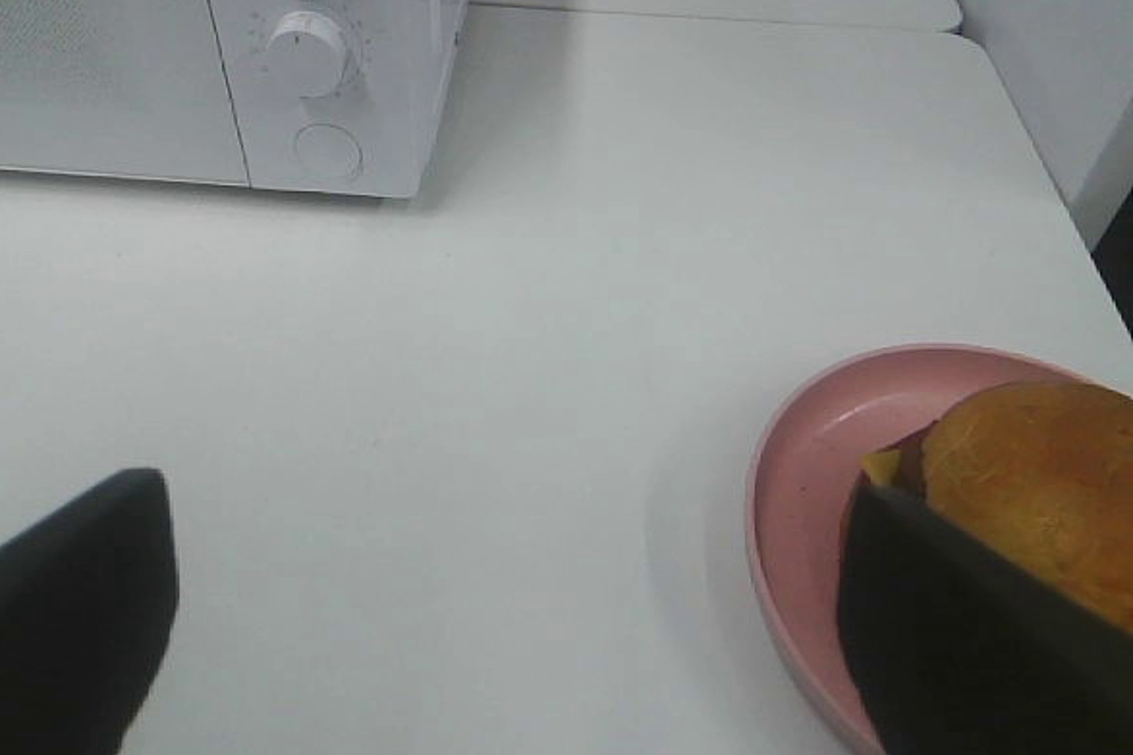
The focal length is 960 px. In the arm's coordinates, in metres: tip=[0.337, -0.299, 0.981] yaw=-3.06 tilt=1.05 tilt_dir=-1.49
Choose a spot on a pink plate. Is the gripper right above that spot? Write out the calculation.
Pink plate: at (798, 466)
Spot straight below the gripper: below the picture
Offset right in the picture: about 0.130 m
Offset up in the picture: about 0.151 m
Picture right, in the arm's axes = (cos(yaw), sin(yaw)) = (cos(-3.06), sin(-3.06)) = (-0.997, -0.082)
Picture up, in the arm's axes = (-sin(yaw), cos(yaw)) = (0.082, -0.997)
Move = offset right * picture right + offset up * picture up = 0.130 * (-0.997, -0.082) + 0.151 * (0.082, -0.997) = (-0.117, -0.161) m
New position = tip + move = (0.337, -0.299) + (-0.117, -0.161) = (0.220, -0.460) m
Distance to move = sqrt((-0.117)^2 + (-0.161)^2) = 0.199 m
Lined up (within 0.02 m)? 0.199 >= 0.02, so no
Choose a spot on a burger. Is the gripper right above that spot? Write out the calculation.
Burger: at (1049, 485)
Spot straight below the gripper: below the picture
Offset right in the picture: about 0.161 m
Offset up in the picture: about 0.085 m
Picture right, in the arm's axes = (cos(yaw), sin(yaw)) = (cos(-3.06), sin(-3.06)) = (-0.997, -0.082)
Picture up, in the arm's axes = (-sin(yaw), cos(yaw)) = (0.082, -0.997)
Move = offset right * picture right + offset up * picture up = 0.161 * (-0.997, -0.082) + 0.085 * (0.082, -0.997) = (-0.154, -0.098) m
New position = tip + move = (0.337, -0.299) + (-0.154, -0.098) = (0.183, -0.397) m
Distance to move = sqrt((-0.154)^2 + (-0.098)^2) = 0.183 m
Lined up (within 0.02 m)? 0.183 >= 0.02, so no
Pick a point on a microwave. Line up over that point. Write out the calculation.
Microwave: at (91, 22)
Spot straight below the gripper: below the picture
Offset right in the picture: about -0.193 m
Offset up in the picture: about 0.343 m
Picture right, in the arm's axes = (cos(yaw), sin(yaw)) = (cos(-3.06), sin(-3.06)) = (-0.997, -0.082)
Picture up, in the arm's axes = (-sin(yaw), cos(yaw)) = (0.082, -0.997)
Move = offset right * picture right + offset up * picture up = -0.193 * (-0.997, -0.082) + 0.343 * (0.082, -0.997) = (0.221, -0.326) m
New position = tip + move = (0.337, -0.299) + (0.221, -0.326) = (0.558, -0.625) m
Distance to move = sqrt(0.221^2 + (-0.326)^2) = 0.394 m
Lined up before the move (within 0.02 m)? 0.394 >= 0.02, so no
